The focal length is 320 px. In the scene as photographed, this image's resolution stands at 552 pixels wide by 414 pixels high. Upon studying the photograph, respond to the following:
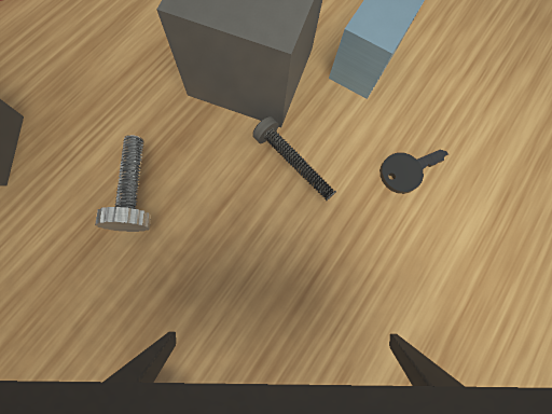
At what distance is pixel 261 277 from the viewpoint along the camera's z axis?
162 mm

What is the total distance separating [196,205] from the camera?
17.0 centimetres

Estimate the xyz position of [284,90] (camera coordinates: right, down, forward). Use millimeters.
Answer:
(4, -56, 152)

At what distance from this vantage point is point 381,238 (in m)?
0.171

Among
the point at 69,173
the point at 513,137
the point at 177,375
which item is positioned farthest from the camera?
the point at 513,137

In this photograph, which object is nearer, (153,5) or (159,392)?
(159,392)

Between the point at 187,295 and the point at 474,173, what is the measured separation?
0.174 m

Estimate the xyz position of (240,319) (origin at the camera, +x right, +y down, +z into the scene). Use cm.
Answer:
(-1.7, 5.6, 15.6)

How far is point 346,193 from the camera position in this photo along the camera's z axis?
0.177 meters

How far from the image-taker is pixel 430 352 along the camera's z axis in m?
0.157

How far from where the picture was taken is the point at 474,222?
6.94 inches

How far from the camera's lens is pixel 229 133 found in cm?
18.3

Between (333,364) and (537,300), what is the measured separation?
0.373ft

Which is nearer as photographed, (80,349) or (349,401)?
(349,401)

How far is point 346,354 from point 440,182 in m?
0.108

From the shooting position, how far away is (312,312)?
0.522 ft

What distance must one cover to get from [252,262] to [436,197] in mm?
109
